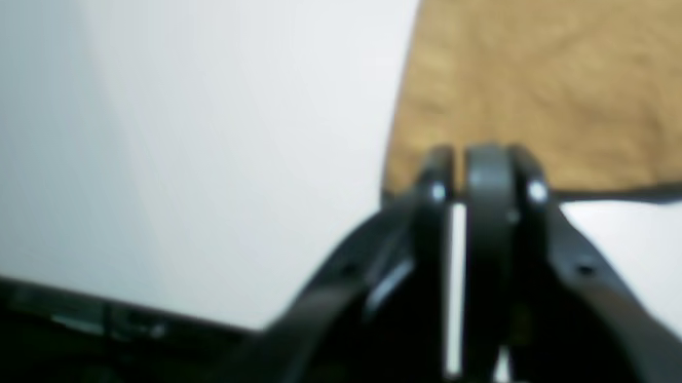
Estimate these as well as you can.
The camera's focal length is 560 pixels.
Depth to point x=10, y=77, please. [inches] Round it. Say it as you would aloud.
eleven inches
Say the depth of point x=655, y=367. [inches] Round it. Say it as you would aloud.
two inches
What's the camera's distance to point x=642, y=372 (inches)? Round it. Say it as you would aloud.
two inches
